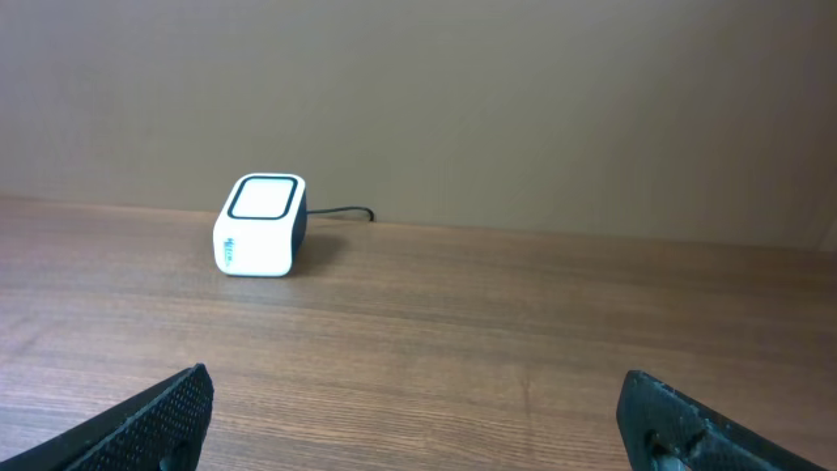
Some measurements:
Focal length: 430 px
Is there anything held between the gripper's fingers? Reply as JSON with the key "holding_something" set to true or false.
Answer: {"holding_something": false}
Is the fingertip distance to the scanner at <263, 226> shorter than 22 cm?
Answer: no
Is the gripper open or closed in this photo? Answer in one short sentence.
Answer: The gripper is open, with its two fingers wide apart.
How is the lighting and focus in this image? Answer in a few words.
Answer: Dim, uneven light; fairly clear focus.
